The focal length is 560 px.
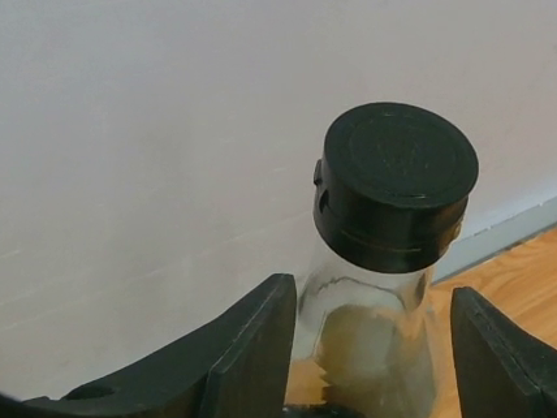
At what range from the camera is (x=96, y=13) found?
0.19 metres

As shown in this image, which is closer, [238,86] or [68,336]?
[238,86]

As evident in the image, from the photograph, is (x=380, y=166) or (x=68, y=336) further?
(x=68, y=336)

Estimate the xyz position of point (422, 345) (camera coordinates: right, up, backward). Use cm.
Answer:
(4.0, -3.8, -15.2)

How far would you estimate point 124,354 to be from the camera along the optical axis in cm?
32.5

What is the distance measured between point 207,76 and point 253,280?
0.478 ft

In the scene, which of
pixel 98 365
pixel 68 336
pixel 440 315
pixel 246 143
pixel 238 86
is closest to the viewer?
pixel 238 86

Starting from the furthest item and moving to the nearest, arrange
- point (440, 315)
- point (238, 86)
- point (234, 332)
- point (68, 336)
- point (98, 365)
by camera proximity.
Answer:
point (440, 315)
point (98, 365)
point (68, 336)
point (238, 86)
point (234, 332)

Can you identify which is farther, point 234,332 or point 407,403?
point 407,403

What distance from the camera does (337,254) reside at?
0.391ft

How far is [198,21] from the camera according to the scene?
0.21m

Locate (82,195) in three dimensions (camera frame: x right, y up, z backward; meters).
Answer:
(-0.076, 0.005, -0.238)

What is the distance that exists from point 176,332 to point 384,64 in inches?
7.52

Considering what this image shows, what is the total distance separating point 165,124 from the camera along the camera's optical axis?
0.23 meters

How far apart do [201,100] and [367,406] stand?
13.7 cm

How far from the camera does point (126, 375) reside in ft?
0.29

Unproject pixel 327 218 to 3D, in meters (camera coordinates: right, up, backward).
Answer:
(0.010, -0.002, -0.115)

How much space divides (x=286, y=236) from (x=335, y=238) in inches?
8.08

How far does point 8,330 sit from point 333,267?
0.656 feet

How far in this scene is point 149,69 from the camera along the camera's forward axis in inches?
8.38

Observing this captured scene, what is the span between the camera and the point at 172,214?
26.8 centimetres

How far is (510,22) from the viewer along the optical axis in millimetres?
286

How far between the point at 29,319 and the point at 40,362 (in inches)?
1.42
